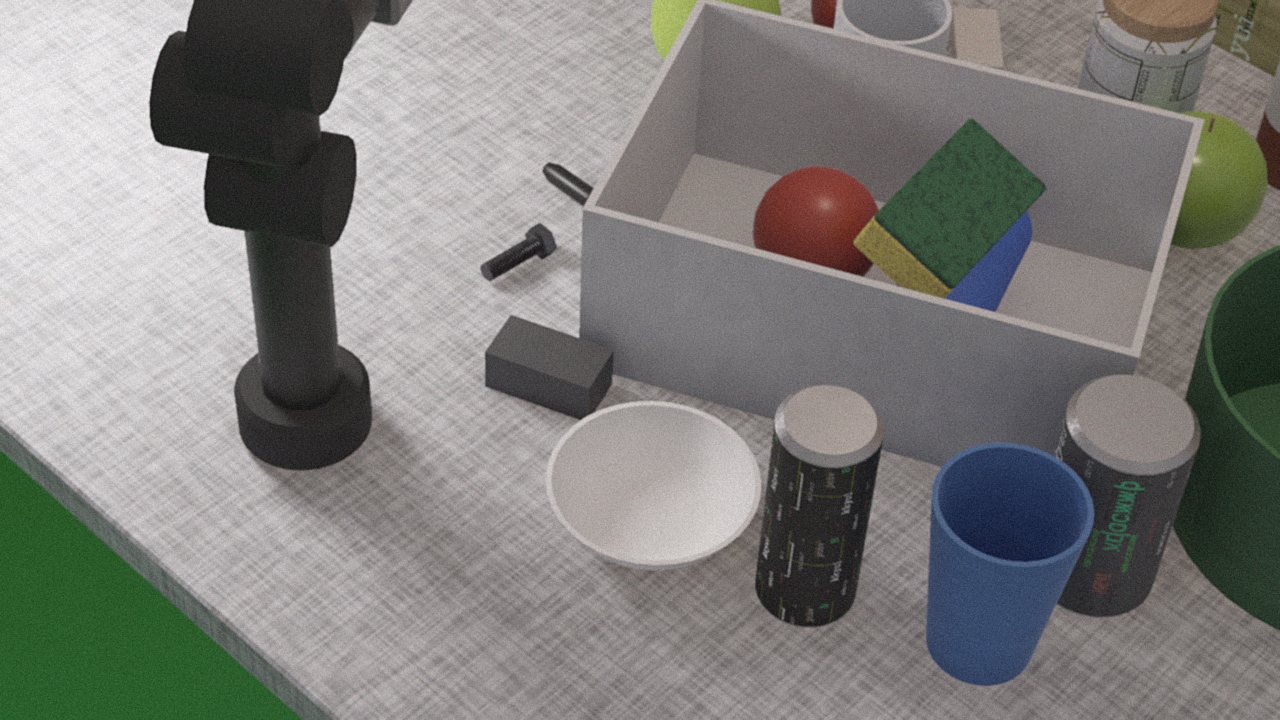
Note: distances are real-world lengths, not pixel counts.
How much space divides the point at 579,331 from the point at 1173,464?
34.8cm

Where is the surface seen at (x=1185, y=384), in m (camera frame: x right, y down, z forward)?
(0.313, 0.014, 1.304)

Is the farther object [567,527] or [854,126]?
[854,126]

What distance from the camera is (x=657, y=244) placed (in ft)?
3.966

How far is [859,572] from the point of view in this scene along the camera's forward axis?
1163mm

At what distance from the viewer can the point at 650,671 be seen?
1149 mm

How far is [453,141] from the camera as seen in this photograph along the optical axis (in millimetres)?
1426

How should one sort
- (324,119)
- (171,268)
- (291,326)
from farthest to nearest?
(324,119) > (171,268) > (291,326)

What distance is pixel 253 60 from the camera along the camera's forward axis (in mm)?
1037

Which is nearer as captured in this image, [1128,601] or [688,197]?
[1128,601]

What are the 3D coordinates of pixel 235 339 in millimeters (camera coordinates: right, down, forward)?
(-231, -12, 1299)

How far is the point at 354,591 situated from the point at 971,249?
37.5cm

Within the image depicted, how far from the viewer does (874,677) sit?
1152 mm

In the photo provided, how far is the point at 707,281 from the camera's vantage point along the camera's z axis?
1.215 meters

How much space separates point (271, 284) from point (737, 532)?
0.270 metres

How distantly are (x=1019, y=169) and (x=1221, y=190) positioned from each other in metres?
0.155

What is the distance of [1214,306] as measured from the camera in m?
1.184
